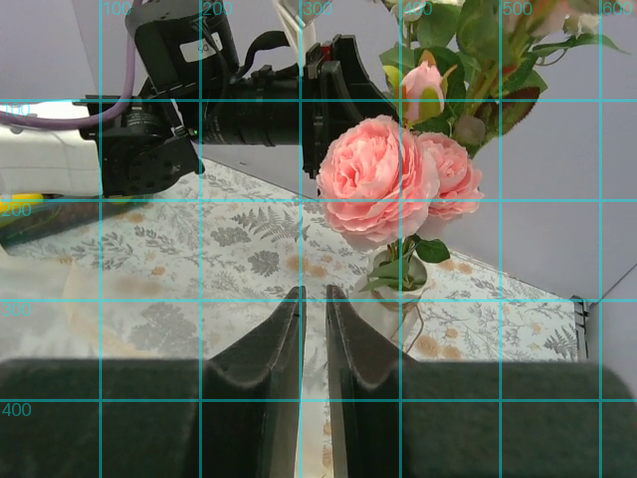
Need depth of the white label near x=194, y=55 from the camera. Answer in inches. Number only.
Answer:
11.2
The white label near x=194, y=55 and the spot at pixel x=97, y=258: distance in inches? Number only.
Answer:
19.6
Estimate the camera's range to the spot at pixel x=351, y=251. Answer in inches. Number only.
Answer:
29.8
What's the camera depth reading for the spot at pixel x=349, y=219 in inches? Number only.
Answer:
8.5
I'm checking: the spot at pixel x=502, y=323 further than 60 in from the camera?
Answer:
No
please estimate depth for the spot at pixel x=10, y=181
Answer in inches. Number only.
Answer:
11.1
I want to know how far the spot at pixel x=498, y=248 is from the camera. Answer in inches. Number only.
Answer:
30.3
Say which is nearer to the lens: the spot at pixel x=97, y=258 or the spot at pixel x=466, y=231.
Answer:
spot at pixel x=97, y=258
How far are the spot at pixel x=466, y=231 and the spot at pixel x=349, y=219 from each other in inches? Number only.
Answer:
24.5
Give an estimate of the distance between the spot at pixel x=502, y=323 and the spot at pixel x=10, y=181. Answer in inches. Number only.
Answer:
27.8
